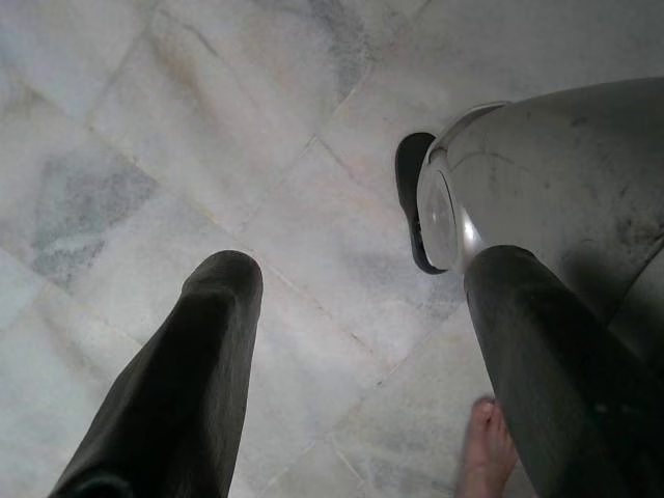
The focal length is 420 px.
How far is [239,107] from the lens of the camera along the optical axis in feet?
1.85

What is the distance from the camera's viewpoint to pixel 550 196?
0.12 m

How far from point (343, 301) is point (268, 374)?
0.542 ft

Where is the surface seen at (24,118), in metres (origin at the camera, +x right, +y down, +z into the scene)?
(-0.438, -0.182, 0.595)

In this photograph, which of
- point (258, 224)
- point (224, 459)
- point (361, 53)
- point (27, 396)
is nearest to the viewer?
point (224, 459)

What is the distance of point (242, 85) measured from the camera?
55.8cm

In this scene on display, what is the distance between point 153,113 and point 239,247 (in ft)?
0.71

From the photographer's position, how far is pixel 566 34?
0.53 metres

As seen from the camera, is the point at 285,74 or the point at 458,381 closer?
the point at 285,74

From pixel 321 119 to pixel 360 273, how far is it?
0.22 metres

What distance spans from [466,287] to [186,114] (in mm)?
557

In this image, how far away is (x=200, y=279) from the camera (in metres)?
0.09

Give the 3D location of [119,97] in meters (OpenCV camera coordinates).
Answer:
(-0.294, -0.206, 0.576)

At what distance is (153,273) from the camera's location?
2.062ft

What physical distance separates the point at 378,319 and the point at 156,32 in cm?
49.5

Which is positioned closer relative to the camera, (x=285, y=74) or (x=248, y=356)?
(x=248, y=356)

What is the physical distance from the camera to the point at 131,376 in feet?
0.20

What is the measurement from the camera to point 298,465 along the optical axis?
0.67 m

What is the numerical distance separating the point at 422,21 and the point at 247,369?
56.3cm

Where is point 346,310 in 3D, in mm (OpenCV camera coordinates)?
(15, 90, 614)

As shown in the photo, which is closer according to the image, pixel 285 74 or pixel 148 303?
pixel 285 74

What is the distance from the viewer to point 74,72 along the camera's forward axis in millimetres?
575

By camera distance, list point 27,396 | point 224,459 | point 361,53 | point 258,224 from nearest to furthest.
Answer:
point 224,459, point 361,53, point 258,224, point 27,396
